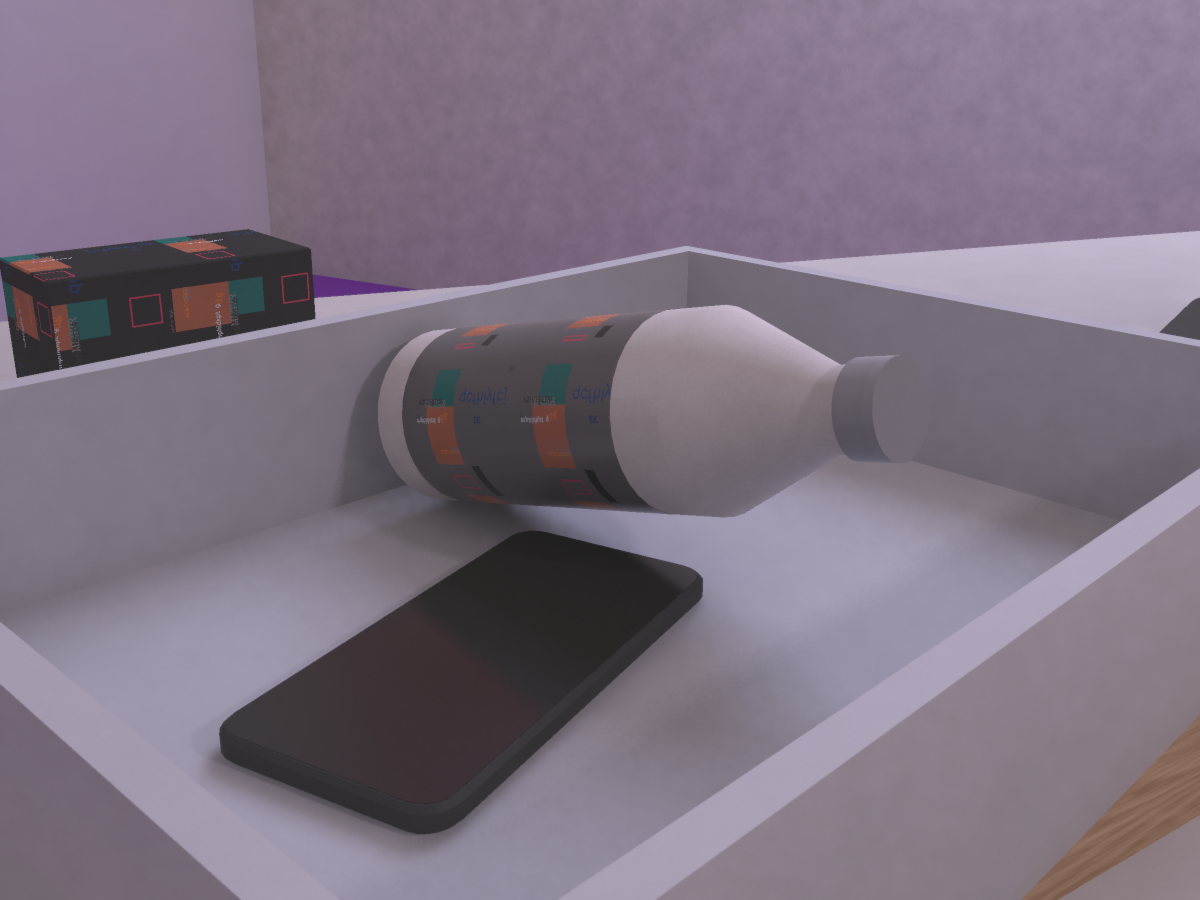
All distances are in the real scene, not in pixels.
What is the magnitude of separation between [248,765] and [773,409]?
0.558 ft

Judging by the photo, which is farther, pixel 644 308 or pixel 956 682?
pixel 644 308

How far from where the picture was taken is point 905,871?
0.752 ft

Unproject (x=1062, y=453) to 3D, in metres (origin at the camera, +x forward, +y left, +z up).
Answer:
(0.489, -0.180, -0.001)

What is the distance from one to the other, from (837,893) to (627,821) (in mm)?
98

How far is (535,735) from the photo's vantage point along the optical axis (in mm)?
324

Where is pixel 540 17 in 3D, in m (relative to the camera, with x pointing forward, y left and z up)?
(3.632, 0.172, 1.251)

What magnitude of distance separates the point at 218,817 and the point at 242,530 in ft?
0.917

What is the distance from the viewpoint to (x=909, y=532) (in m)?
0.466

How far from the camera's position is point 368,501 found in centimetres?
48.8

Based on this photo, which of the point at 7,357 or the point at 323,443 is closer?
the point at 323,443

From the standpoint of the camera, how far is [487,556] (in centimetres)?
42.3

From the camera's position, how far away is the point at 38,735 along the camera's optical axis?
0.695 feet

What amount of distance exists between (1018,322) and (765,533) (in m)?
0.132

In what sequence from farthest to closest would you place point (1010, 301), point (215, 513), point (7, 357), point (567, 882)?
point (1010, 301) → point (7, 357) → point (215, 513) → point (567, 882)

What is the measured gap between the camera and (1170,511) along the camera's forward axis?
0.986ft

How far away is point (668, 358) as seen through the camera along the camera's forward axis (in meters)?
0.369
